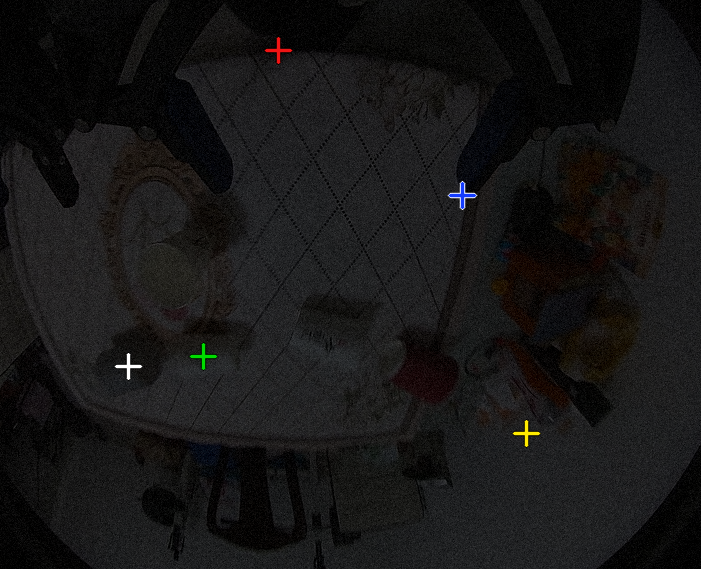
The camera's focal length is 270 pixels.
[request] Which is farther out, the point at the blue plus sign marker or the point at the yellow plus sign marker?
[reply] point at the yellow plus sign marker
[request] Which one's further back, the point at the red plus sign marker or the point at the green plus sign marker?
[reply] point at the green plus sign marker
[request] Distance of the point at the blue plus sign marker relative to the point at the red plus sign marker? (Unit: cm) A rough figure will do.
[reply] 29
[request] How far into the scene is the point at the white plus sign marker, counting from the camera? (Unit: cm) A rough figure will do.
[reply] 29
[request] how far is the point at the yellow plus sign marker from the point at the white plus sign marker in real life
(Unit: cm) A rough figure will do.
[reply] 81
